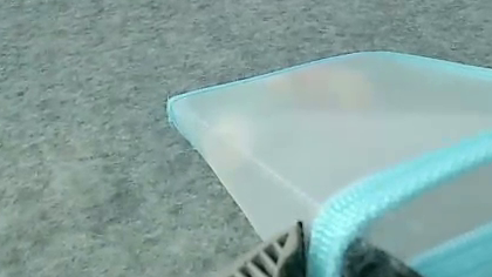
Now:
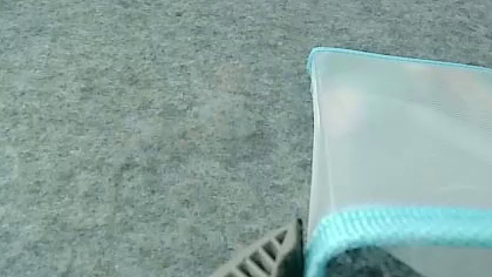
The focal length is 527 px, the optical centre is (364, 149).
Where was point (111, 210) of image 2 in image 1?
out of view
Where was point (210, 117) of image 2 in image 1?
[68, 190]
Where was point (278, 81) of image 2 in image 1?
[136, 134]
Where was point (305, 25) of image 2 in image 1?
[155, 70]
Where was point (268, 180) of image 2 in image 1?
[140, 236]
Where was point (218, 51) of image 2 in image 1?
[68, 119]
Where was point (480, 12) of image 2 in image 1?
[328, 13]
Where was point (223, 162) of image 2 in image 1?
[89, 232]
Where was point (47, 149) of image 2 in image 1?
out of view
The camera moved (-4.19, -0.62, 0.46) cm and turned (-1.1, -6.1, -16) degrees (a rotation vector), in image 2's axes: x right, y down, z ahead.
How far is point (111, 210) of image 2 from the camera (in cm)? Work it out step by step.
Same point in image 1: out of view, so can't triangulate
Estimated depth ≈ 25.7 cm
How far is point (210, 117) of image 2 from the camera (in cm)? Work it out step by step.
Same point in image 1: (68, 190)
Lens distortion: small
Without the rotation = (68, 190) rotated by (1.1, 6.1, 16) degrees = (139, 107)
Disparity in x = 139 - 210 = -71 px
Pixels from centre = 139 - 364 = -225 px
Depth = (focal length × move right - pixels from centre × move ahead) / disparity = (527 × (-4.19) - (-225) × 0.46) / (-71) = (-2208.13 - (-103.5)) / (-71) = -2104.63 / (-71) = 29.6 cm
